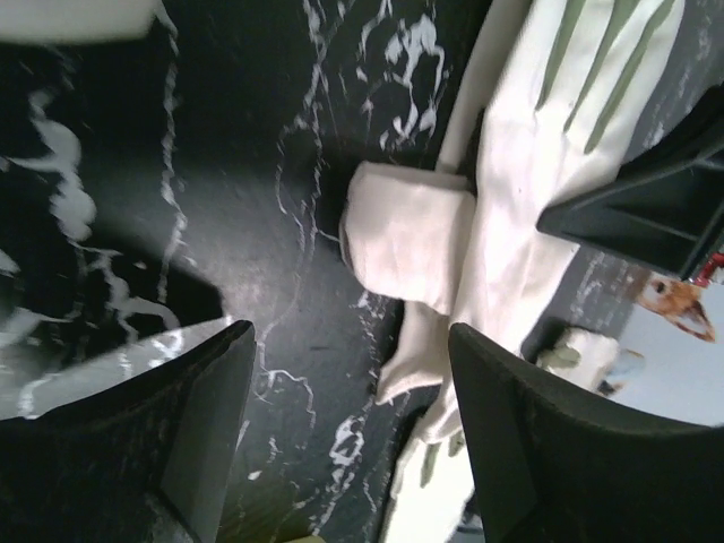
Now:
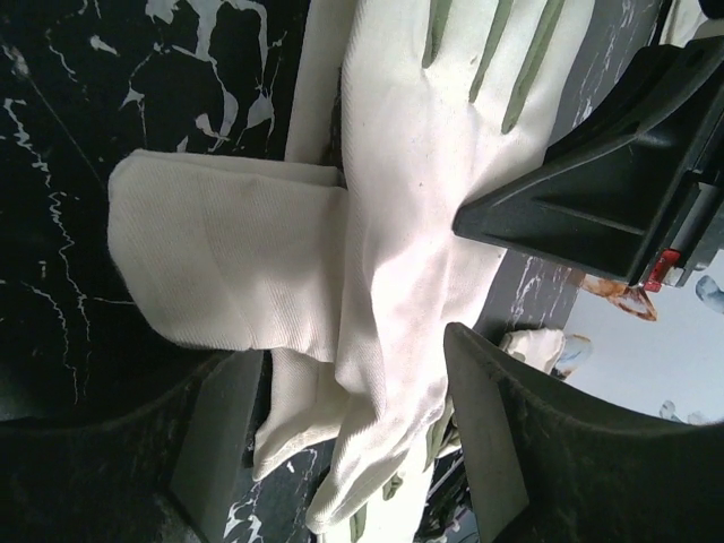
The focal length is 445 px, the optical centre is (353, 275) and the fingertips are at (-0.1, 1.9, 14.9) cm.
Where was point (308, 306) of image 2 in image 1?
[440, 273]
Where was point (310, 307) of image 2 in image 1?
[441, 274]
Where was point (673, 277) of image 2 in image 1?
[719, 276]
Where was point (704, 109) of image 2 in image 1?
out of view
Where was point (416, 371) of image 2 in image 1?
[500, 336]
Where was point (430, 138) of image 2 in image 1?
[532, 159]
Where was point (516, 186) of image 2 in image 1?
[591, 195]
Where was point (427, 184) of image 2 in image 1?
[524, 191]
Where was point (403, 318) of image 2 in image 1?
[495, 292]
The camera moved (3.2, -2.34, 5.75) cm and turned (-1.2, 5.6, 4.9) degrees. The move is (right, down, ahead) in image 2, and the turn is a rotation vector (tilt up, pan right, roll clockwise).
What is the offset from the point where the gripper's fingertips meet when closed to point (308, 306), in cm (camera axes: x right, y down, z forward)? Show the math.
Same point in image 1: (440, 273)
Lens distortion: small
Without the rotation = (440, 273) rotated by (1.2, -5.6, -4.9) degrees = (395, 258)
Shift in x = 395 - 308 = 87 px
Pixels from centre = 395 - 353 = 42 px
Depth = (focal length · move right - pixels from centre · move ahead) / shift = (445 · 3.2 - 42 · 5.75) / 87 = (1424 - 241.5) / 87 = 1182.5 / 87 = 13.6 cm
Right of the camera = (x - centre x) · depth / focal length = (308 - 353) · 13.6 / 445 = -1.4 cm
Down from the camera = (y - centre y) · depth / focal length = (306 - 275) · 13.6 / 445 = 0.9 cm
From the fingertips = (right, down, depth) - fingertips = (-1.4, 0.9, 13.6) - (-0.1, 1.9, 14.9) = (-1.3, -1.0, -1.3) cm
Between the fingers? maybe
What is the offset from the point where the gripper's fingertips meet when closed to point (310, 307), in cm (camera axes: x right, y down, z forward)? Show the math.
Same point in image 1: (441, 274)
Lens distortion: small
Without the rotation = (441, 274) rotated by (1.2, -5.6, -4.9) degrees = (396, 259)
Shift in x = 396 - 310 = 86 px
Pixels from centre = 396 - 353 = 43 px
Depth = (focal length · move right - pixels from centre · move ahead) / shift = (445 · 3.2 - 43 · 5.75) / 86 = (1424 - 247.25) / 86 = 1176.75 / 86 = 13.7 cm
Right of the camera = (x - centre x) · depth / focal length = (310 - 353) · 13.7 / 445 = -1.3 cm
Down from the camera = (y - centre y) · depth / focal length = (307 - 275) · 13.7 / 445 = 1.0 cm
From the fingertips = (right, down, depth) - fingertips = (-1.3, 1.0, 13.7) - (-0.1, 1.9, 14.9) = (-1.2, -0.9, -1.2) cm
Between the fingers? maybe
